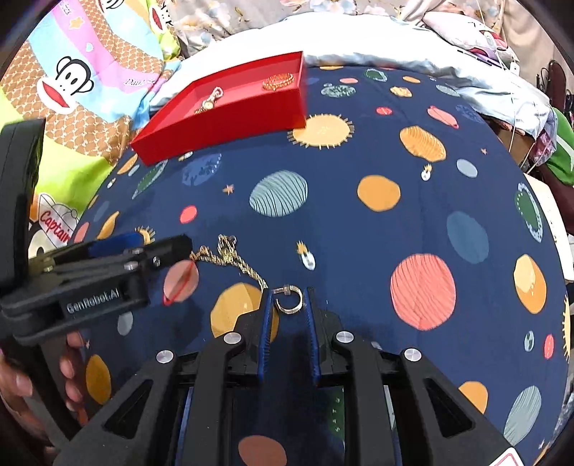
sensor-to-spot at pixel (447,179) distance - 6.0 inches
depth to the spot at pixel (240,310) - 5.4 inches
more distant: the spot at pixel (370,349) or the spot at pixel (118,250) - the spot at pixel (118,250)
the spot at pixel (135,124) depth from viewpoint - 15.4 inches
